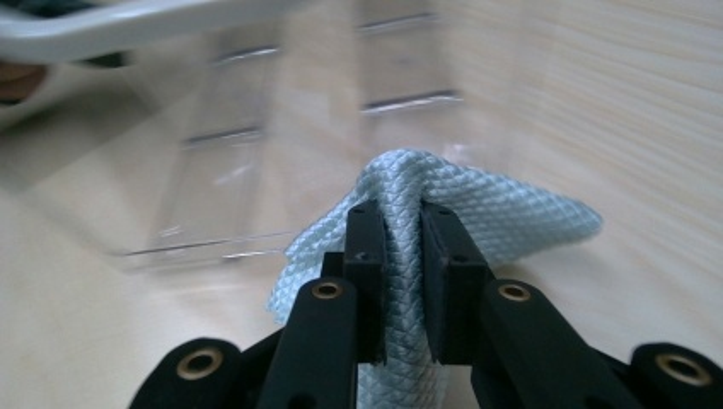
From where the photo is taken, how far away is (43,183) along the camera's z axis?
20.4 cm

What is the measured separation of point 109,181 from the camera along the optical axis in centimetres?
19.6

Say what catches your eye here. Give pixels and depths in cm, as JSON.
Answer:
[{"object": "pale blue waffle-weave cloth", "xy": [502, 212], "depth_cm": 10.1}]

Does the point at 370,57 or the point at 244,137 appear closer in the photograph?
the point at 244,137

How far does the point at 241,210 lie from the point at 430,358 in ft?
0.379

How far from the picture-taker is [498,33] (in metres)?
0.221

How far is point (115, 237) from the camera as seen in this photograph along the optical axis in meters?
0.171

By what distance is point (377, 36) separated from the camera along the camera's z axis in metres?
0.241

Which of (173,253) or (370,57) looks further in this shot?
(370,57)

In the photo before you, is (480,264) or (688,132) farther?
(688,132)

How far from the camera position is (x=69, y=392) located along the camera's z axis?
0.130 metres

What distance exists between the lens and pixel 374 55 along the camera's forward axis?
22.8 centimetres

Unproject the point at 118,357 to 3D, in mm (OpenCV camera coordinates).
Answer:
(-89, 56, 135)

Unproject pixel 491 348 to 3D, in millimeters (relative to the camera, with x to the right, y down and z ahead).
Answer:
(23, 25, 64)

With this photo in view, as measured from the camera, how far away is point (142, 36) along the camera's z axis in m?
0.149

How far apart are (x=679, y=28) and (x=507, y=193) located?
18.7 cm

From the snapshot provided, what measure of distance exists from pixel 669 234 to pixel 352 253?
0.123 m

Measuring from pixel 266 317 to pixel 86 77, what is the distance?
10.12 inches
